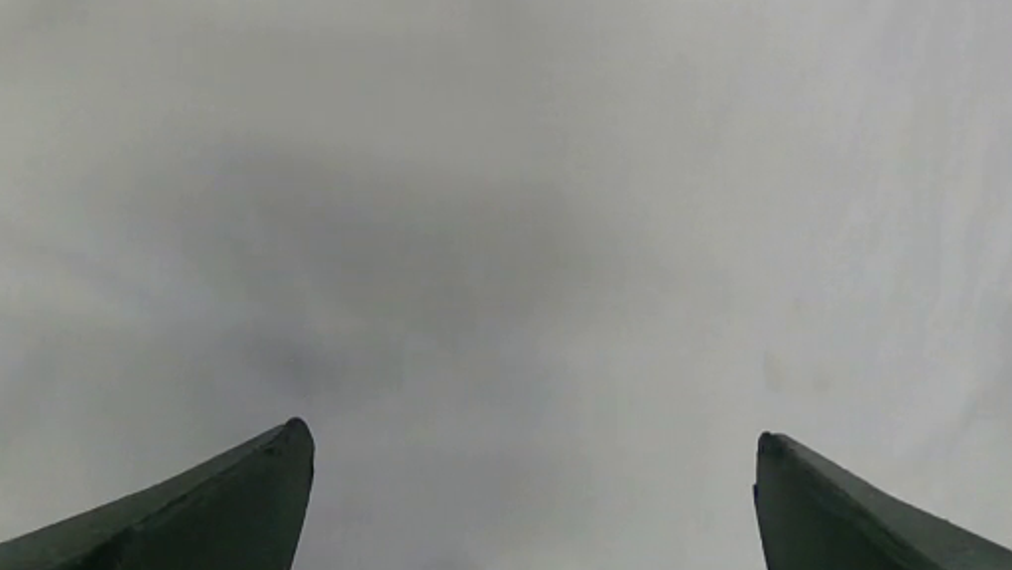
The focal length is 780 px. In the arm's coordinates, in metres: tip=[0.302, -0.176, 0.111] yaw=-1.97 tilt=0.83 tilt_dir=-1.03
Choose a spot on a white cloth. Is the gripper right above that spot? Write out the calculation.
White cloth: pixel (548, 185)
Spot straight below the gripper: (363, 344)
Offset right in the image ≈ 0.061 m
Offset up in the image ≈ 0.045 m
Image right, in the arm's axes = (cos(yaw), sin(yaw)) = (cos(-1.97), sin(-1.97)) = (-0.389, -0.921)
Image up, in the arm's axes = (-sin(yaw), cos(yaw)) = (0.921, -0.389)
Move = offset right * image right + offset up * image up = 0.061 * (-0.389, -0.921) + 0.045 * (0.921, -0.389) = (0.018, -0.074) m
Target = tip + move = (0.302, -0.176) + (0.018, -0.074) = (0.320, -0.250) m
Length of the move = sqrt(0.018^2 + (-0.074)^2) = 0.076 m
Lined up (within 0.02 m)? 0.076 >= 0.02, so no
